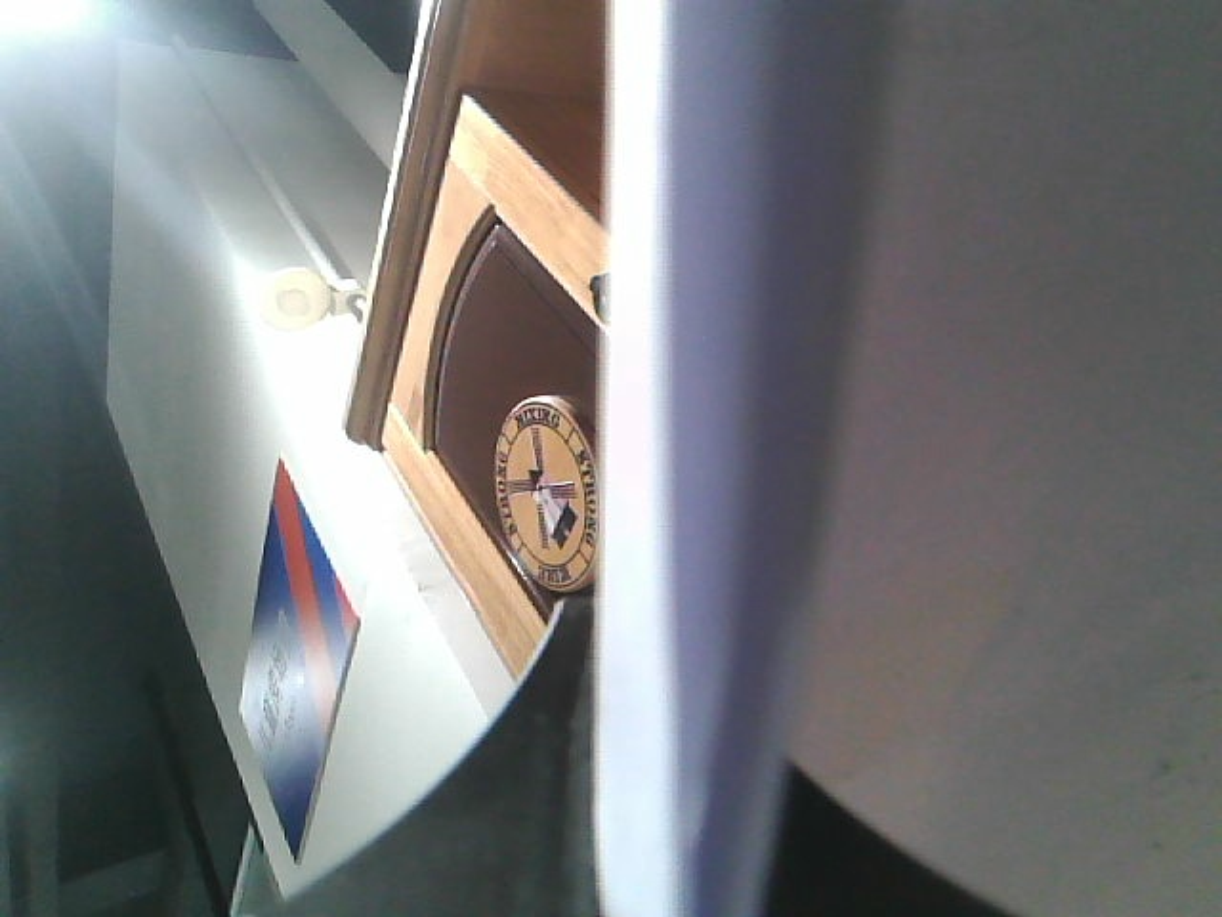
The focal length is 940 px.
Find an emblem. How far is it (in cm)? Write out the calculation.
Pixel: (550, 493)
Edge pixels: (536, 396), (554, 590)
Size in the image = √((554 - 536)² + (590 - 396)²) = 195 px
True size ≈ 15.6 cm
Depth = focal length · true size / size in the image = 940 · 15.6 / 195 = 75.2 cm
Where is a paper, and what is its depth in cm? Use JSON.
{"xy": [991, 383], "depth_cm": 33.5}
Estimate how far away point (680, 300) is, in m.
0.064
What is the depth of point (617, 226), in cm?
7.6
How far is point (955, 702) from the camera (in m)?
0.363
